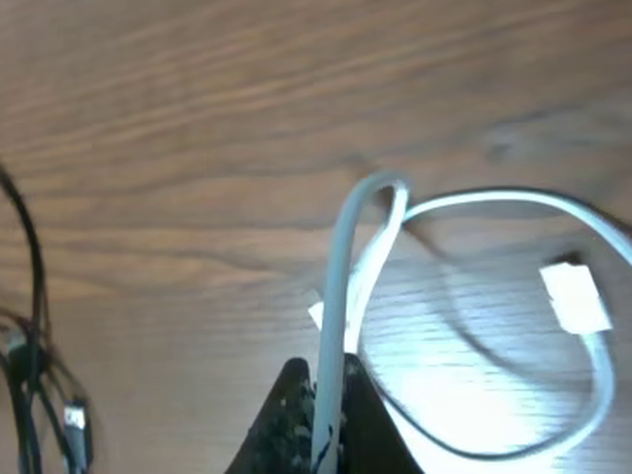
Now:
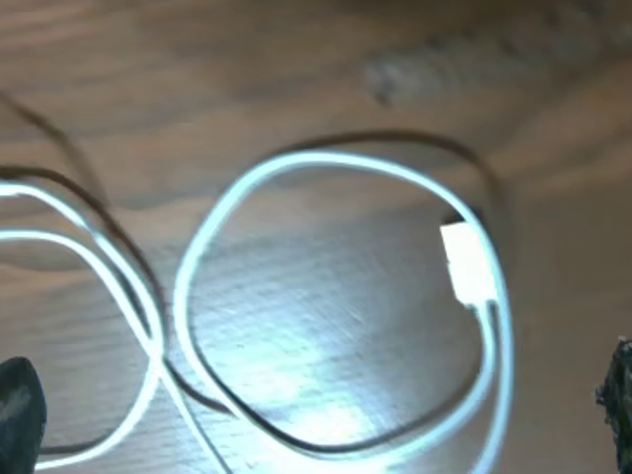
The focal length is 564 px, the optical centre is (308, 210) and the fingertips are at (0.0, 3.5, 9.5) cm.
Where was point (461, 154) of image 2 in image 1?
[577, 201]
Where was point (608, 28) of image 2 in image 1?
out of view
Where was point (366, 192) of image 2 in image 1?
[481, 233]
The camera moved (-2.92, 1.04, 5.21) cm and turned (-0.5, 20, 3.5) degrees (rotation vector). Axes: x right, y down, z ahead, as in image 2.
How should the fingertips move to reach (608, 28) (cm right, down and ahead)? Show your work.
In image 1: out of view, so can't triangulate
Depth: about 16.8 cm
Right of the camera = (x - centre x) * depth / focal length = (608 - 308) * 16.8 / 564 = 8.9 cm
Down from the camera = (y - centre y) * depth / focal length = (28 - 210) * 16.8 / 564 = -5.4 cm
From the fingertips = (right, down, depth) - fingertips = (8.9, -5.4, 16.8) - (0.0, 3.5, 9.5) = (8.9, -8.9, 7.3) cm
Between the fingers? no
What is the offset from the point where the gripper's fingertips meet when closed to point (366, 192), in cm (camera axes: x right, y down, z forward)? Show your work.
In image 1: (481, 233)
Lens distortion: small
With the camera's turn undone = (481, 233) rotated by (0.5, -20, -3.5) degrees = (280, 223)
Shift in x = 280 - 366 = -86 px
Pixels from centre = 280 - 308 = -28 px
Depth = (focal length * move right - pixels from centre * move ahead) / shift = (564 * (-2.92) - (-28) * 5.21) / (-86) = (-1646.88 - (-145.88)) / (-86) = -1501 / (-86) = 17.5 cm
Right of the camera = (x - centre x) * depth / focal length = (366 - 308) * 17.5 / 564 = 1.8 cm
Down from the camera = (y - centre y) * depth / focal length = (192 - 210) * 17.5 / 564 = -0.6 cm
From the fingertips = (right, down, depth) - fingertips = (1.8, -0.6, 17.5) - (0.0, 3.5, 9.5) = (1.8, -4.1, 8.0) cm
Between the fingers? no
